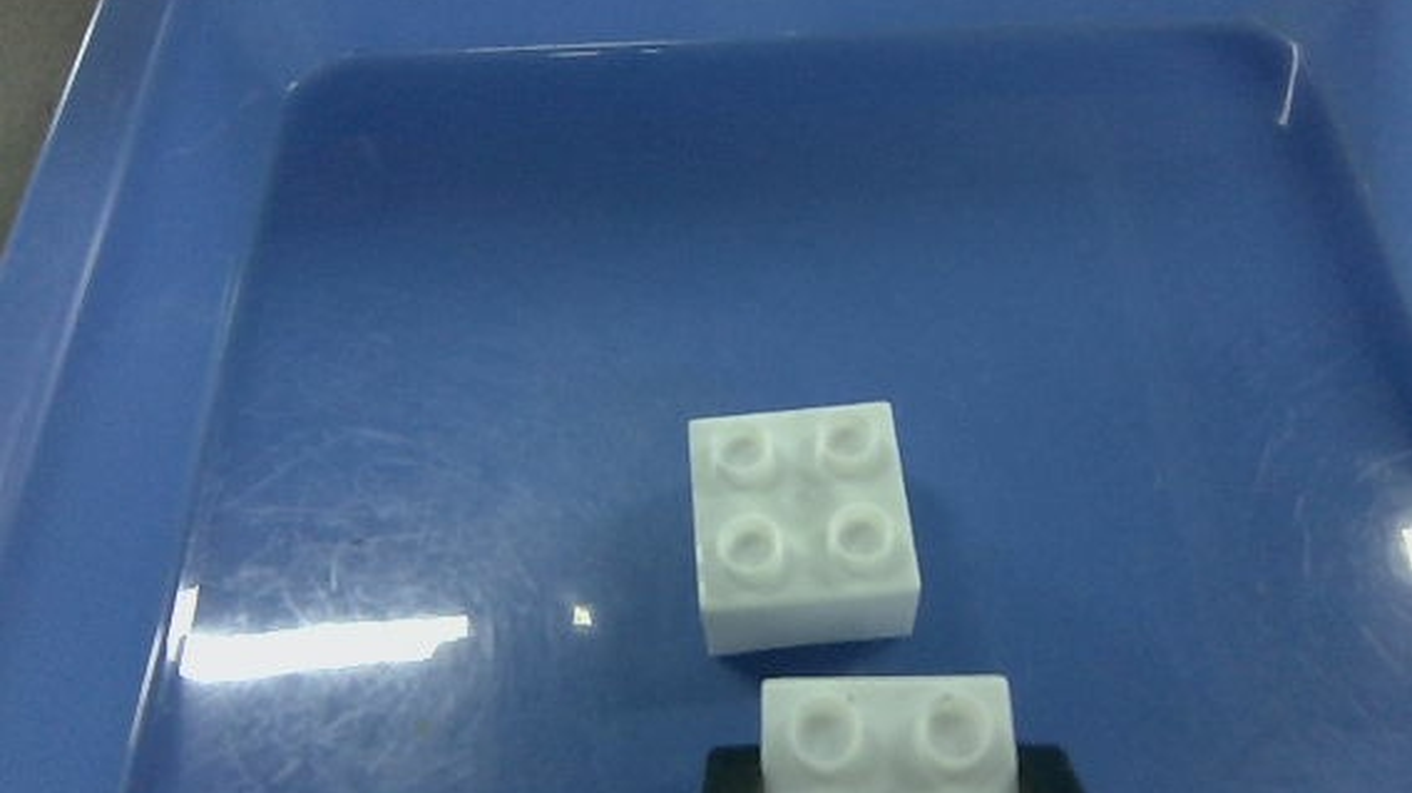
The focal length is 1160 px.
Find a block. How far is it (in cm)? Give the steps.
Pixel: (799, 490)
Opposite edges: (792, 410), (813, 643)
Apparent size = sqrt((813 - 792)^2 + (643 - 410)^2) = 234 px
Physical size: about 3.5 cm
Depth = focal length * physical size / apparent size = 1160 * 3.5 / 234 = 17.4 cm
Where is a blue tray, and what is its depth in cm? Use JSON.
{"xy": [1162, 167], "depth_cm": 23.3}
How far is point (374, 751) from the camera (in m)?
0.174
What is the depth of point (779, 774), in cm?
14.1
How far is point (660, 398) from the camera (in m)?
0.206
